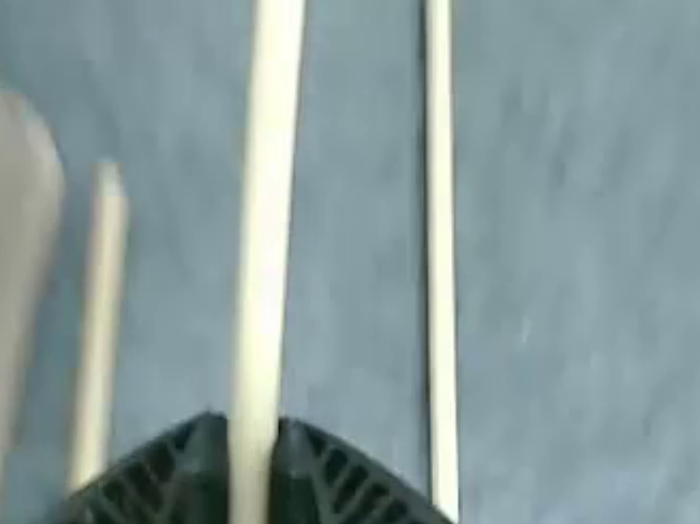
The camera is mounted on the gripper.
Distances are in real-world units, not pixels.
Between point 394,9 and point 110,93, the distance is 8.0 centimetres.
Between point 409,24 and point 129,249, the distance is 9.7 centimetres.
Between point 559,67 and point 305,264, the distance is 8.6 centimetres.
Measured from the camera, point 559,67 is 25.7 centimetres away.
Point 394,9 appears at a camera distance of 26.5 centimetres.
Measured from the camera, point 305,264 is 24.0 centimetres away.
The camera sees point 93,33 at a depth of 26.0 centimetres.
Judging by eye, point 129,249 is 24.1 centimetres from the camera.
